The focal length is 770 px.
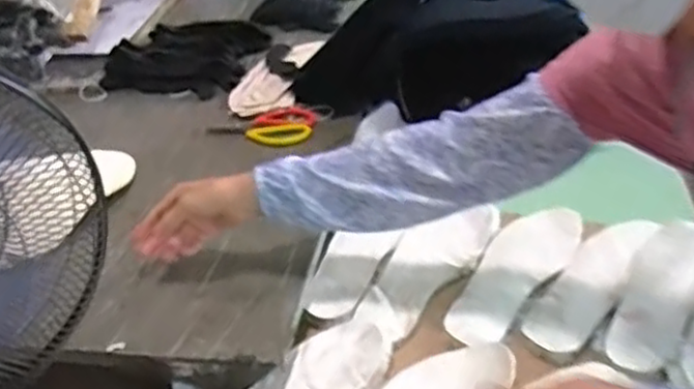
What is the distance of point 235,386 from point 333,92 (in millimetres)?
587

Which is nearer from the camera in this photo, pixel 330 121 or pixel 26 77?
pixel 330 121

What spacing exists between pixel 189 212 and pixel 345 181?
0.608ft

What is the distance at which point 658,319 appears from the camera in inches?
32.95

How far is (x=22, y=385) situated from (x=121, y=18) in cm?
104.6

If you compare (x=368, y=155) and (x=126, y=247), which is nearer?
(x=368, y=155)

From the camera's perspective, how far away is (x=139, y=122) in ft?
4.304

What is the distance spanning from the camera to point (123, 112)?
133.8 cm

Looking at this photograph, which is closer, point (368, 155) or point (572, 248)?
point (368, 155)

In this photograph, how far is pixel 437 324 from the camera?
34.25 inches

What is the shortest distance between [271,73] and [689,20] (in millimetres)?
841

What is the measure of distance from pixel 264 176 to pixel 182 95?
0.545 metres

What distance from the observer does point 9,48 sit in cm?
144.5

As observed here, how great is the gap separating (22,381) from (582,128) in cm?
59.6

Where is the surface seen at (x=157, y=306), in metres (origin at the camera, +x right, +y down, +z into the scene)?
(-0.214, 0.127, 0.872)

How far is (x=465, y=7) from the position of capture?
3.972ft

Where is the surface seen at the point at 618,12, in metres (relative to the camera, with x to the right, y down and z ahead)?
(0.196, -0.131, 0.552)

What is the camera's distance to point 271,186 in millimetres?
857

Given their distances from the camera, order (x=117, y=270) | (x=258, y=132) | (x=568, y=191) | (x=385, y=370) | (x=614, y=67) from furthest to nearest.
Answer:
(x=568, y=191)
(x=258, y=132)
(x=117, y=270)
(x=385, y=370)
(x=614, y=67)

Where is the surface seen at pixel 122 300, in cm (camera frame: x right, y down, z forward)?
(-25.7, 12.2, 88.2)

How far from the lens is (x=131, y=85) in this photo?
1377mm

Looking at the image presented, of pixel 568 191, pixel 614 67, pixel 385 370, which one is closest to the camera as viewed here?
pixel 614 67

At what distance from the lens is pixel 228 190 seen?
0.876m
